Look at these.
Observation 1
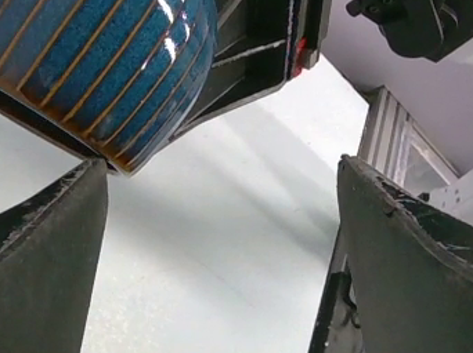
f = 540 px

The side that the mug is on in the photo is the left.
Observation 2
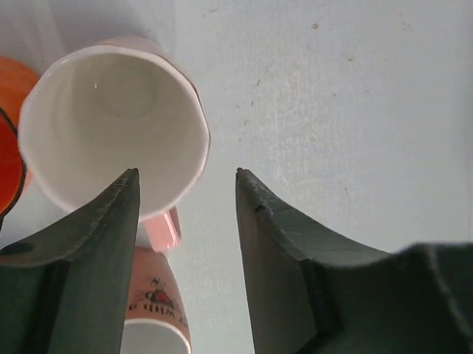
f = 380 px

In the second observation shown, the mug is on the left.
